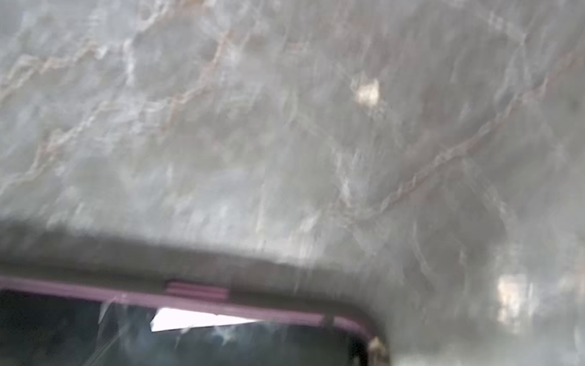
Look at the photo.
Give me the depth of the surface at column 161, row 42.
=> 3.4 inches.
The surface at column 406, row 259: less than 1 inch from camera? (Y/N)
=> N.
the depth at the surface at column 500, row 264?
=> 3.0 inches.
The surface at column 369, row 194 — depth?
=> 3.2 inches.
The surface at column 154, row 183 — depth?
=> 3.8 inches.
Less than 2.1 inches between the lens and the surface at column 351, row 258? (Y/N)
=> N.
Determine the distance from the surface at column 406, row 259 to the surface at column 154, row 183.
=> 2.5 inches.
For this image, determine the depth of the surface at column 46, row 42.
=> 3.7 inches.
